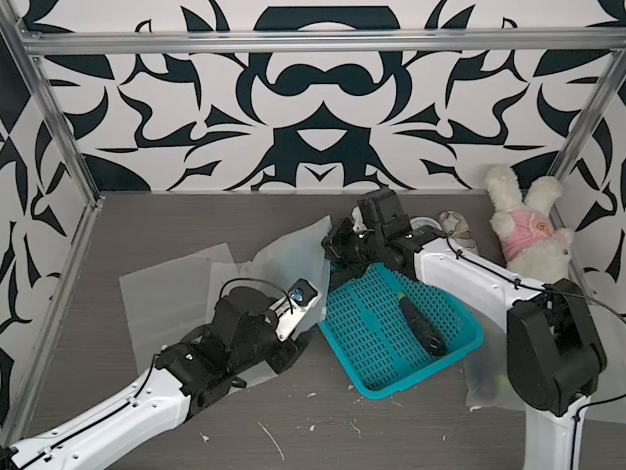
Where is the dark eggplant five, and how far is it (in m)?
(430, 336), 0.931 m
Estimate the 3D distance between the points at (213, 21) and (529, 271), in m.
0.802
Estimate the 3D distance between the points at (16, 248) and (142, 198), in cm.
33.9
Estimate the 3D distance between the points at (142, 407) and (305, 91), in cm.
75.4
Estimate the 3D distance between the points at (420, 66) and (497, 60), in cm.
15.6
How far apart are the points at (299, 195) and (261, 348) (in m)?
0.643
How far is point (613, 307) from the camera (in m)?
1.009
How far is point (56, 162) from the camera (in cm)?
112.2
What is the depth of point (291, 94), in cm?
105.9
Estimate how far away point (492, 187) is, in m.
1.109
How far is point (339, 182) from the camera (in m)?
1.244
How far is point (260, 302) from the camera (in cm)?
62.9
